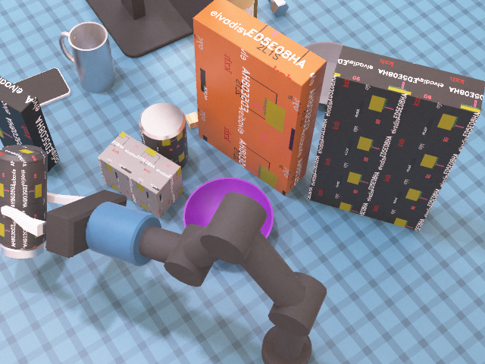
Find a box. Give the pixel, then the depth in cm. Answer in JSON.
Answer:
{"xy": [255, 93], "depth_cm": 99.3}

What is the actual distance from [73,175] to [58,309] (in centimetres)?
23.8

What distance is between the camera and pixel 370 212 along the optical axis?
3.673 feet

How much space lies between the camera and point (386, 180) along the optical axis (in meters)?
1.033

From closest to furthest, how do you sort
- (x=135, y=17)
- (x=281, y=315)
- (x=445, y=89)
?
(x=281, y=315)
(x=445, y=89)
(x=135, y=17)

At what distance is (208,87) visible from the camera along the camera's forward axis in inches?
42.14

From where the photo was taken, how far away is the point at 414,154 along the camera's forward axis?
96.0 centimetres

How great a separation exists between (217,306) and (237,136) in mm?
273

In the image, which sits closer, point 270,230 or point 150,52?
point 270,230

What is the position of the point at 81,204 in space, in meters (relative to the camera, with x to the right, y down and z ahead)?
(-0.216, 0.030, 0.926)

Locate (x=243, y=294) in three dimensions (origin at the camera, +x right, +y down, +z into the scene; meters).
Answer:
(0.002, 0.172, 1.057)

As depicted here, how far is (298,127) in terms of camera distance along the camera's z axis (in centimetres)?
99.3

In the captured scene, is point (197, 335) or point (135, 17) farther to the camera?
point (135, 17)

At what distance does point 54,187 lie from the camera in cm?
114.8

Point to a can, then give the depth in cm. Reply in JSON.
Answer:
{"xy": [165, 131], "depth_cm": 107.8}

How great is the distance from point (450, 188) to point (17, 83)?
78.5 centimetres

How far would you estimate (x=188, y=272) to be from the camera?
0.842 m

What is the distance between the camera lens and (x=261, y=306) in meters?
1.047

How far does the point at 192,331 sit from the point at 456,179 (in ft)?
1.694
